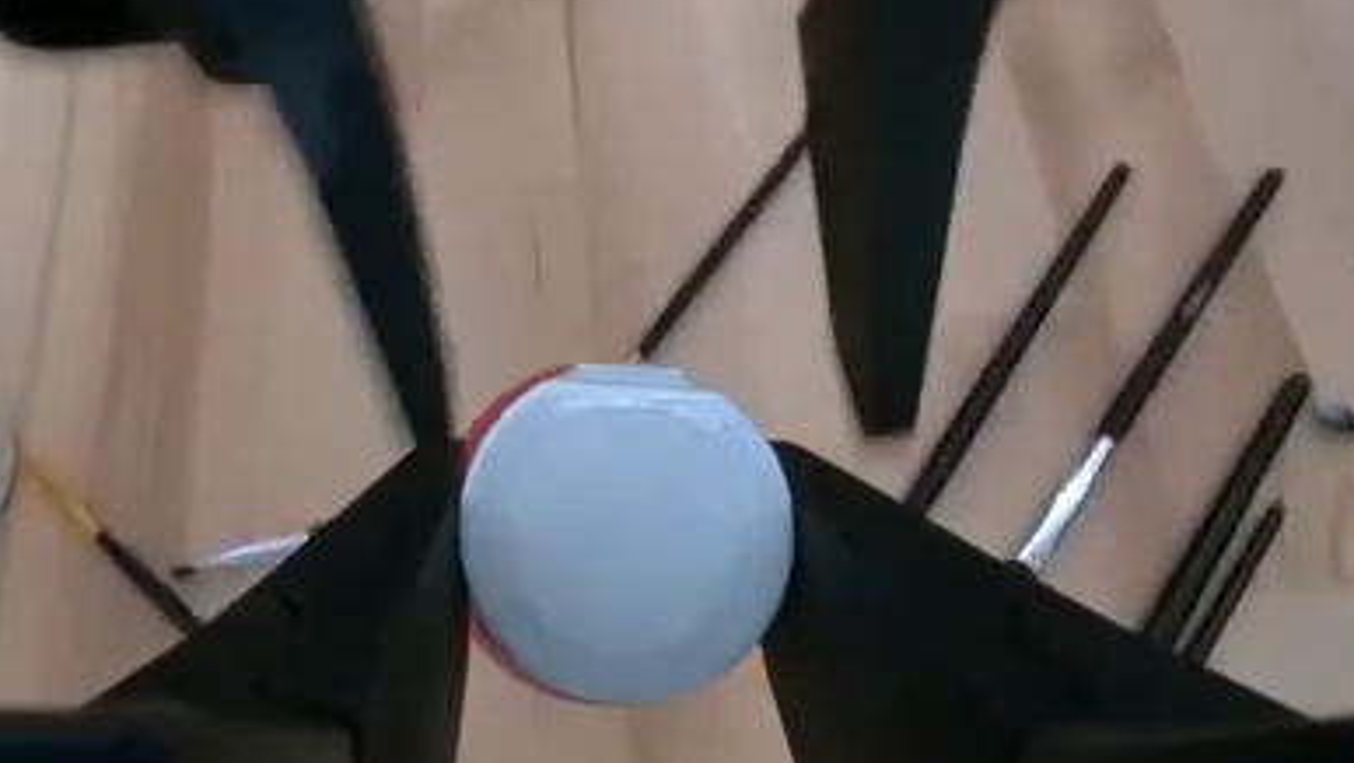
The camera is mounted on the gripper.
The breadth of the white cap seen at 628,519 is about 1 inch.
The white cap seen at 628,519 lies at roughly 3 inches from the camera.
